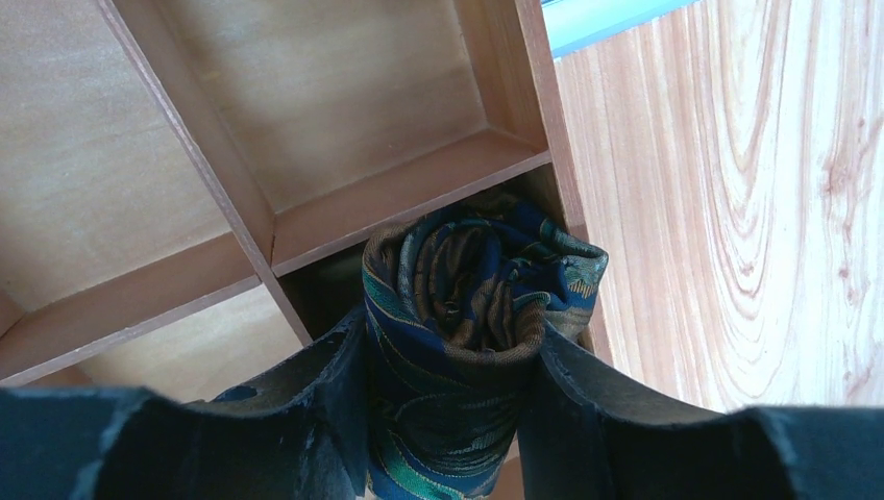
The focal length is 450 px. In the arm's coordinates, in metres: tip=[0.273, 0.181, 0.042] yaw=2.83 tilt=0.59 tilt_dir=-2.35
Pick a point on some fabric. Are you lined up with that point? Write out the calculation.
Fabric: pixel (480, 278)
Going straight down, the gripper lands at: (445, 306)
Offset right in the picture ≈ 0.002 m
Offset up in the picture ≈ 0.020 m
Picture right, in the arm's axes = (cos(yaw), sin(yaw)) = (cos(2.83), sin(2.83)) = (-0.952, 0.307)
Picture up, in the arm's axes = (-sin(yaw), cos(yaw)) = (-0.307, -0.952)
Move = offset right * picture right + offset up * picture up = 0.002 * (-0.952, 0.307) + 0.020 * (-0.307, -0.952) = (-0.008, -0.018) m
Target = tip + move = (0.273, 0.181) + (-0.008, -0.018) = (0.265, 0.163) m
Length of the move = sqrt((-0.008)^2 + (-0.018)^2) = 0.01970 m
Lined up (within 0.02 m)? 0.01970 < 0.02, so yes
